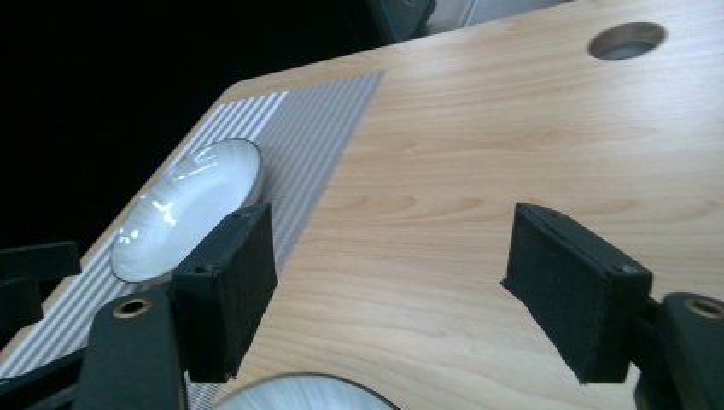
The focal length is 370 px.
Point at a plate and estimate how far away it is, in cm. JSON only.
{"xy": [209, 185], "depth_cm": 42.8}
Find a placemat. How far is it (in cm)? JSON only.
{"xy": [297, 122], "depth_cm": 43.6}
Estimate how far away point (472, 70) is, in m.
0.353
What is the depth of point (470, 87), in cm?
33.6
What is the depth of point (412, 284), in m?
0.233
